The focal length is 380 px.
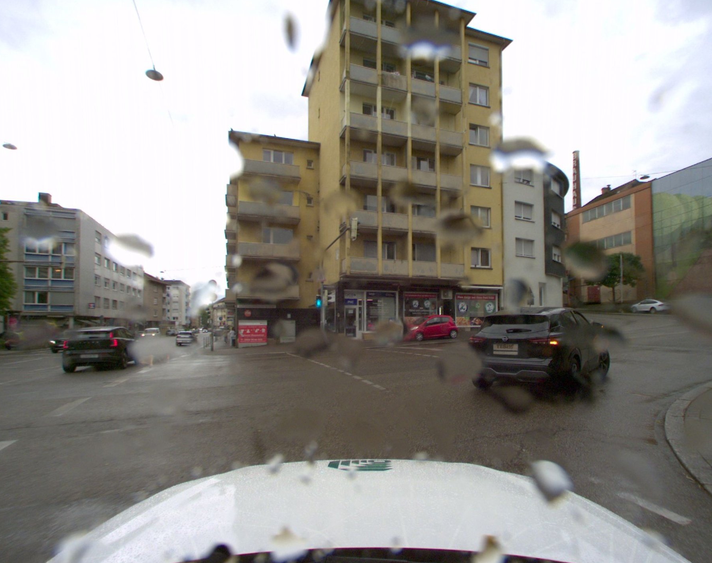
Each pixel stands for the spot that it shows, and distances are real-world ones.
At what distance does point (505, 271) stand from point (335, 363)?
65.7 ft

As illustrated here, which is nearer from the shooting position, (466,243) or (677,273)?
(466,243)

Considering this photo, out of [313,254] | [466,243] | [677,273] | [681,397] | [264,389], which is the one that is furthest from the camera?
[677,273]

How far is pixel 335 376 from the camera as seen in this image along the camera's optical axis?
31.2ft

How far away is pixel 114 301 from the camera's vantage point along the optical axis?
5846 centimetres

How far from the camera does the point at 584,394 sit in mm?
6721

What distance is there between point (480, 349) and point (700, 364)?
22.9ft

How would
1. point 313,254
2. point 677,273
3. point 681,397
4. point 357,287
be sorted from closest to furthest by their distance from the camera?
1. point 681,397
2. point 357,287
3. point 313,254
4. point 677,273

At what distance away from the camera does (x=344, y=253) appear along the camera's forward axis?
24438mm

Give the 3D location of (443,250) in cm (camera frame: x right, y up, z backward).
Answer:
(607, 208, -2684)

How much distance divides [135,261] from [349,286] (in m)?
61.3

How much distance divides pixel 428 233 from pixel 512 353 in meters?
19.4

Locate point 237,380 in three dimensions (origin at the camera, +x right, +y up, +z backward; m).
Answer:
(-2.94, -2.44, -9.37)

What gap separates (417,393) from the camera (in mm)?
7227

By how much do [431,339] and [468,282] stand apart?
618 centimetres

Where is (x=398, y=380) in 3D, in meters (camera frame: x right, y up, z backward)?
(0.99, -2.26, -8.75)

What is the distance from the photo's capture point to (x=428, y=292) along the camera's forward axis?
87.4ft

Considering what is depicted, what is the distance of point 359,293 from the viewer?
25.4m

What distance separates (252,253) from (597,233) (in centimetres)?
5722

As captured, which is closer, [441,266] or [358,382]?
[358,382]

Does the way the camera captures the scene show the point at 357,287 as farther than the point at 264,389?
Yes

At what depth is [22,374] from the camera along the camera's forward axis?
41.7ft

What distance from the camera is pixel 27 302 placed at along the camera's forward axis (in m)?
42.6
